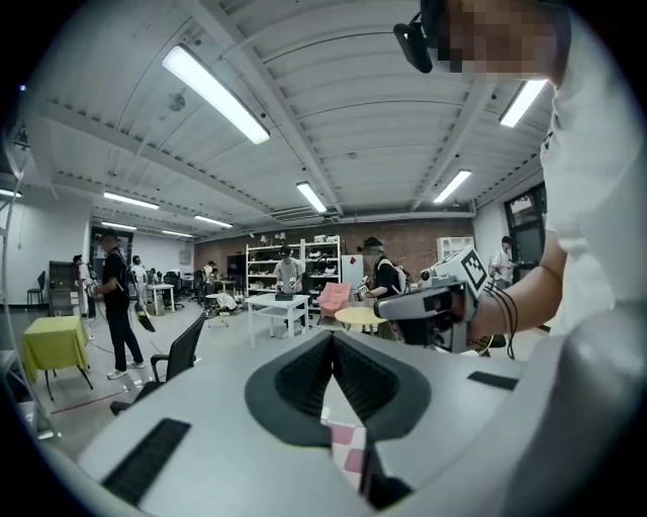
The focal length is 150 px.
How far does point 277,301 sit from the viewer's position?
201.3 centimetres

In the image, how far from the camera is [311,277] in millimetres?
4007

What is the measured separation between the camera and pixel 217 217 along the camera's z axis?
4302mm

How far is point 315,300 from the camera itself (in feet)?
13.118

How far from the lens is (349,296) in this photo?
3.342 metres

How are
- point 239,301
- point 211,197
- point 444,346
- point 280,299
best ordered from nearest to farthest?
1. point 444,346
2. point 280,299
3. point 211,197
4. point 239,301

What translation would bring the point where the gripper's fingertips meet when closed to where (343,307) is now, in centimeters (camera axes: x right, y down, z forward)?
(37.5, 102.5, 308.3)

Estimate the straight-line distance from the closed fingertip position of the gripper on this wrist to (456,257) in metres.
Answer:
0.212

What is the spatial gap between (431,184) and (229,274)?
6407mm

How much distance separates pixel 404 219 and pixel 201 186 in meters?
4.840

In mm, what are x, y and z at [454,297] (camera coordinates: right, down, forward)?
(187, 58, 179)

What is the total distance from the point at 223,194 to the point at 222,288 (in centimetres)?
373.4

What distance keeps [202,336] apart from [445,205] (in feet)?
20.806

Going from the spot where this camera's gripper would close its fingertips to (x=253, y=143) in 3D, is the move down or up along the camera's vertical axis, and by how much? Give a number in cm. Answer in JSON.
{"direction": "up", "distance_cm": 162.4}

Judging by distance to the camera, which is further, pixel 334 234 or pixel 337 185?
pixel 334 234

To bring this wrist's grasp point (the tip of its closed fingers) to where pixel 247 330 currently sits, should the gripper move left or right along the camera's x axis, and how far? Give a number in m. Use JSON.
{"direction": "left", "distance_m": 1.556}

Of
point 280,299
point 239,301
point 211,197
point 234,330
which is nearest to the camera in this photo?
point 280,299

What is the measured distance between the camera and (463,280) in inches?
7.02

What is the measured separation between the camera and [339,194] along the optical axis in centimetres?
337.2

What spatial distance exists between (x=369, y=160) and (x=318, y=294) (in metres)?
3.246

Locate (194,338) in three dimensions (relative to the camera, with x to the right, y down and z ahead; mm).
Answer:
(-767, 477, 670)

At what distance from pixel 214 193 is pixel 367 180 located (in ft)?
10.861

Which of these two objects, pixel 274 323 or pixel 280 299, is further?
pixel 274 323

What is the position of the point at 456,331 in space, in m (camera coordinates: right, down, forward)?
(0.194, 0.110, 0.172)

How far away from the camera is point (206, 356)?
63.56 inches

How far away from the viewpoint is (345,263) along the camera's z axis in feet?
12.431

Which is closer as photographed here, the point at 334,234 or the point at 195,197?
the point at 195,197
